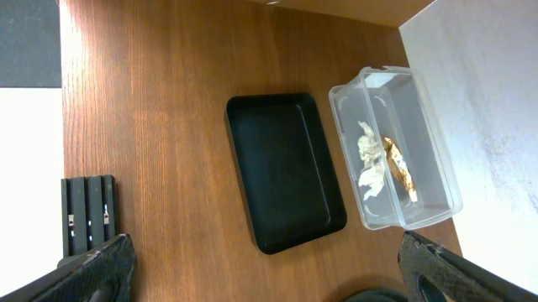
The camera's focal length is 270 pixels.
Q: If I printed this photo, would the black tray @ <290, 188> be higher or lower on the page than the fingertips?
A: higher
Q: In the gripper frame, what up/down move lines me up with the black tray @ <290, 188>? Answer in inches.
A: 8.7 down
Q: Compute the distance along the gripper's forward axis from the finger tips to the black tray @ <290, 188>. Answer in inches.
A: 14.4
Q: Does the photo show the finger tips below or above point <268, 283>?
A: above
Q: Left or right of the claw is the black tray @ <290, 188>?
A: right
